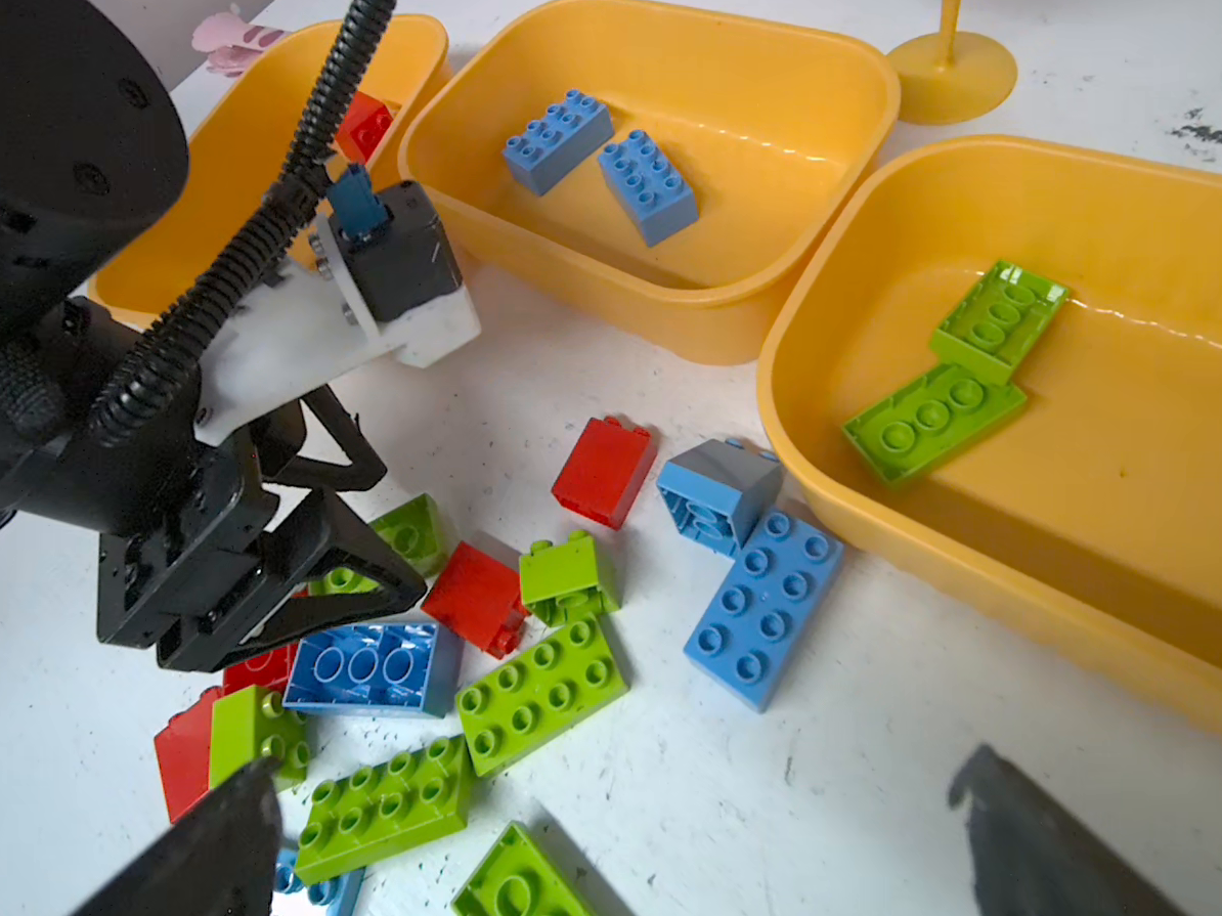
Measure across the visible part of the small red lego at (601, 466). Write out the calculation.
Actual span ≈ 3.5 cm
Opposite edges: (572, 452), (641, 486)
Span in pixels = √((641 − 572)² + (486 − 452)²) = 77 px
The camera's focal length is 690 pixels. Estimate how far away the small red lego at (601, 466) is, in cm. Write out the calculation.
Depth = focal length × actual span ÷ span in pixels = 690 × 3.5 ÷ 77 = 31.4 cm
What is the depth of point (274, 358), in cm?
20.3
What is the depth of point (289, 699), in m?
0.277
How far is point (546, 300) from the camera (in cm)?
38.5
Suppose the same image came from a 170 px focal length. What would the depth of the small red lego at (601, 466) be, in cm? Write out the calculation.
Depth = focal length × actual span ÷ span in pixels = 170 × 3.5 ÷ 77 = 7.7 cm
